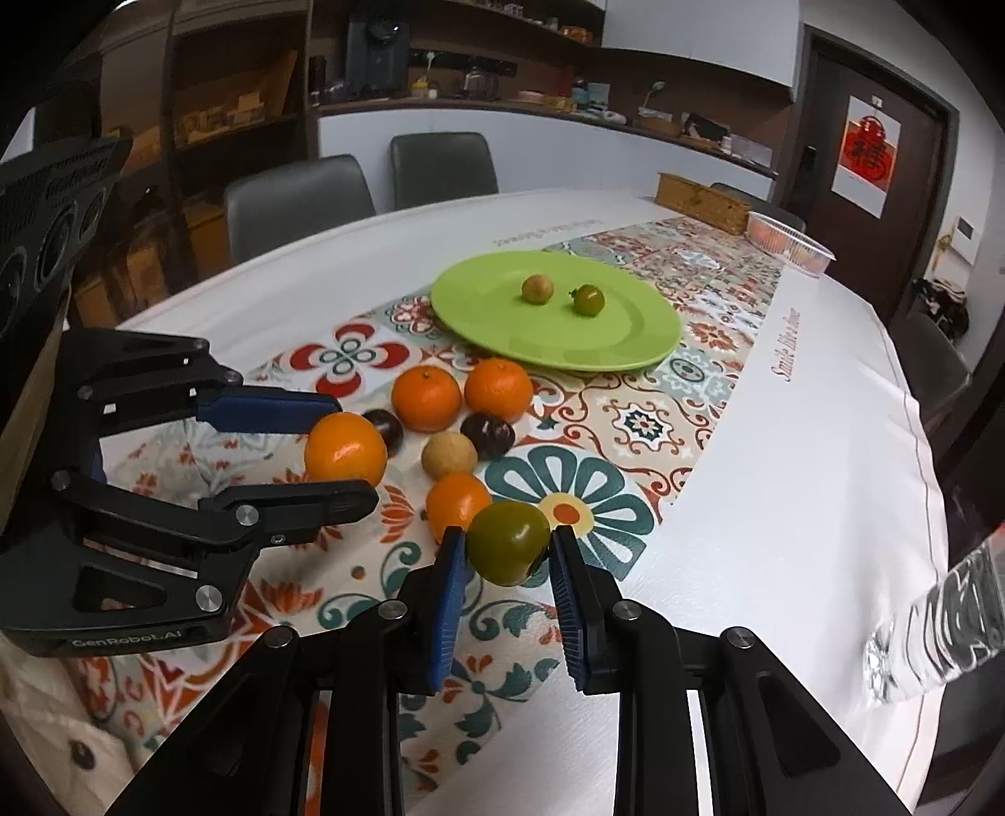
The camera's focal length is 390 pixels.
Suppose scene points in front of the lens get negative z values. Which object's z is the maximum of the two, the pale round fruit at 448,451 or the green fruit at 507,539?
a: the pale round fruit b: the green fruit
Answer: b
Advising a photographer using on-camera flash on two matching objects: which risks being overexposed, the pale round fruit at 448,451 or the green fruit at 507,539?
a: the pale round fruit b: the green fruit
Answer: b
